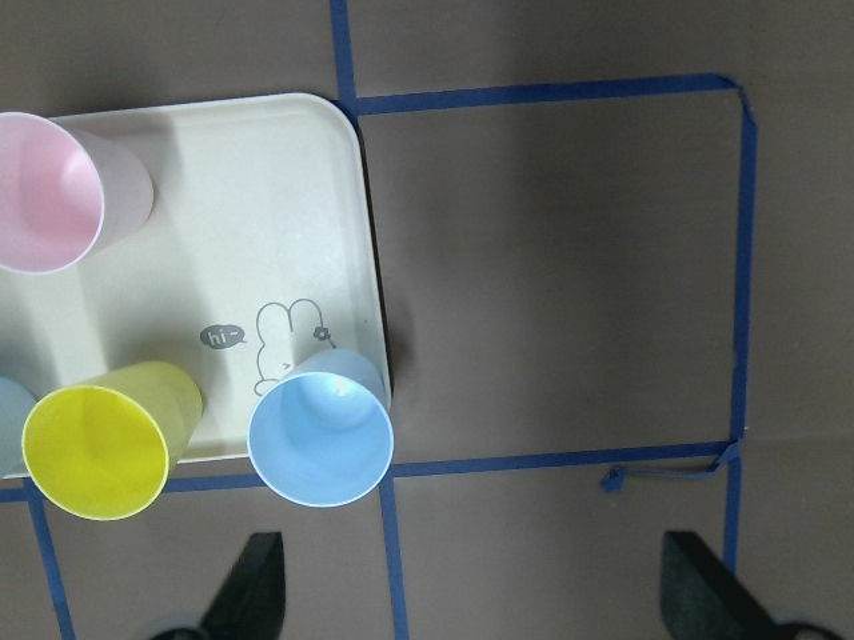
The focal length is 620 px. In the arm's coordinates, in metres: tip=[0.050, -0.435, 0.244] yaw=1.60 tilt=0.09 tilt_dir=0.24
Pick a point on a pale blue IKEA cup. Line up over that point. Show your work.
Pale blue IKEA cup: pixel (16, 400)
Where the gripper would land: (444, 336)
Offset right in the image ≈ -0.266 m
Offset up in the image ≈ -0.028 m
Image right, in the arm's axes = (cos(yaw), sin(yaw)) = (cos(1.60), sin(1.60)) = (-0.029, 1.000)
Image up, in the arm's axes = (-sin(yaw), cos(yaw)) = (-1.000, -0.029)
Move = offset right · image right + offset up · image up = -0.266 · (-0.029, 1.000) + (-0.028) · (-1.000, -0.029) = (0.036, -0.265) m
Goal = tip + move = (0.050, -0.435) + (0.036, -0.265) = (0.086, -0.700) m
Distance to move = √(0.036² + (-0.265)²) = 0.267 m
Lined up already (within 0.02 m)? 0.267 ≥ 0.02, so no
